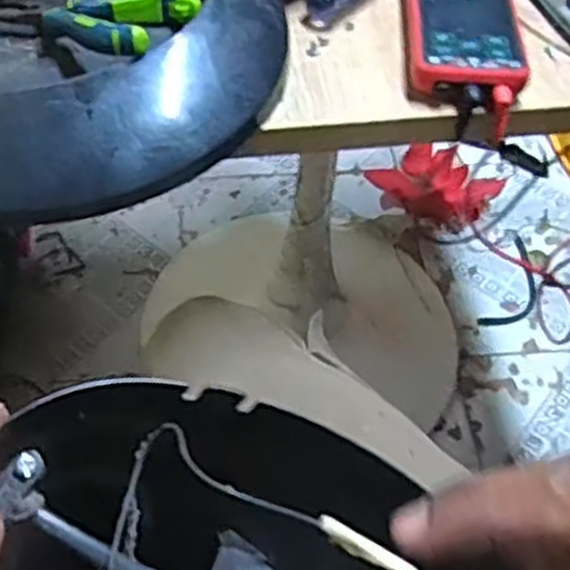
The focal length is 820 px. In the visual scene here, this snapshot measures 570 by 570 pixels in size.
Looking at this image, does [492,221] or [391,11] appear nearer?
[391,11]

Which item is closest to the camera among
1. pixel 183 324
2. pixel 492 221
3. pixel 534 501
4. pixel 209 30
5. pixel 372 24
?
pixel 534 501

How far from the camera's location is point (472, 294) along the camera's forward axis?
1351mm

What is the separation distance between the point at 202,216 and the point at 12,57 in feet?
2.957

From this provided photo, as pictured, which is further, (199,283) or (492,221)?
(492,221)

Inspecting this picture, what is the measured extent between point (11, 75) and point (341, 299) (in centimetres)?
73.7

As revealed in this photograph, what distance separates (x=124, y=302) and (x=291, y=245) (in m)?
0.362

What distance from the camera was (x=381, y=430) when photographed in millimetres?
553

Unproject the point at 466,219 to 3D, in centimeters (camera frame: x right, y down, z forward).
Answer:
(30.8, -11.4, 141.9)

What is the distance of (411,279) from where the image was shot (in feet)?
4.477

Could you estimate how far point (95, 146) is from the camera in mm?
479

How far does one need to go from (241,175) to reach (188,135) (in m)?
1.016

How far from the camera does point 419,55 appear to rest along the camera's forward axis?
53.0 cm

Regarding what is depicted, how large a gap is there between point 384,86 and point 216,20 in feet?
0.403

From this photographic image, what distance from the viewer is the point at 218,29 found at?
519 millimetres

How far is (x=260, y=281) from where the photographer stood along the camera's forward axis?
1256mm

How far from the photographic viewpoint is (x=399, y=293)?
4.431 ft

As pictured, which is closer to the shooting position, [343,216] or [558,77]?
[558,77]

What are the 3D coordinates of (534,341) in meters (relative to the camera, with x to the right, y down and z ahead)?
(0.382, 0.083, 1.311)

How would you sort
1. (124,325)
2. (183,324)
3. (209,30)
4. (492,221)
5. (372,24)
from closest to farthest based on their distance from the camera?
(209,30), (372,24), (183,324), (124,325), (492,221)

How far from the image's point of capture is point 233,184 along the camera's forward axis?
4.885 feet

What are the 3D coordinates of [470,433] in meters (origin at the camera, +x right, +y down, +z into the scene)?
(0.267, 0.212, 1.238)

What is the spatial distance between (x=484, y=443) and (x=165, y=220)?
0.632 m
